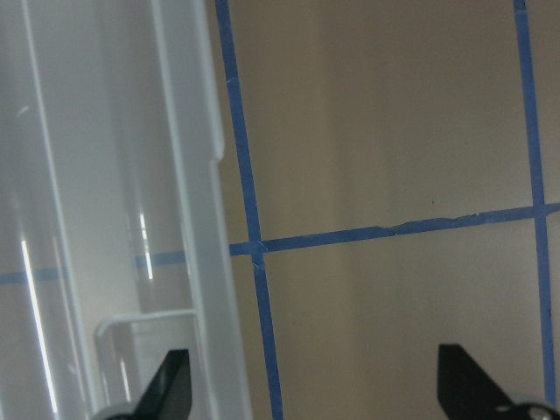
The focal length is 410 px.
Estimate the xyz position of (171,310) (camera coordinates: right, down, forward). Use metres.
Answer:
(-0.093, 0.084, 0.341)

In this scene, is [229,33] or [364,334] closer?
[229,33]

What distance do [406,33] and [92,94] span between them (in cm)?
25.3

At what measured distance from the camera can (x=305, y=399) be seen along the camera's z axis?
35.1cm

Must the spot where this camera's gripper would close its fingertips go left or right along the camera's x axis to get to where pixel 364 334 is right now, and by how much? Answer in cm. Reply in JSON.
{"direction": "right", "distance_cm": 5.9}

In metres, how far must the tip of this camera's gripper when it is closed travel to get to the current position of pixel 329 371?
0.208

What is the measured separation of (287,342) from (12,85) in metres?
0.304

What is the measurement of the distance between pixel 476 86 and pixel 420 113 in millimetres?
50

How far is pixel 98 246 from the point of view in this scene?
0.334m

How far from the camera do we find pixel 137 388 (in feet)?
1.137

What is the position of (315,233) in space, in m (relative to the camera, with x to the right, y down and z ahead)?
(0.028, 0.019, 0.337)

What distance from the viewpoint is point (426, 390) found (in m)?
0.354

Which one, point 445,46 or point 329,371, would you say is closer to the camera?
point 445,46

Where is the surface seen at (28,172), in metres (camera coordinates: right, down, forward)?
(-0.204, -0.030, 0.327)

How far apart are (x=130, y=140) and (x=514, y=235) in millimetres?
326

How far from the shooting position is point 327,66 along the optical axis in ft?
1.063

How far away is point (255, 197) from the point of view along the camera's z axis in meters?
0.333

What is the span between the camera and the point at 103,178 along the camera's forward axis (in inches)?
12.94

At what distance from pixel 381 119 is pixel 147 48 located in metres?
0.194

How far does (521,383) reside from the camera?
0.356 metres

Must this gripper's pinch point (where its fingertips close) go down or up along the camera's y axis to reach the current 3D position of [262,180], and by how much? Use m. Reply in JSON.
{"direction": "up", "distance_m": 0.082}

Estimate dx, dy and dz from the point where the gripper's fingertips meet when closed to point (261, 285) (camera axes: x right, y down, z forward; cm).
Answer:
(-2.9, 0.6, 18.0)

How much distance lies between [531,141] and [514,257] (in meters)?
0.098

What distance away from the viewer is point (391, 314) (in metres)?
0.346
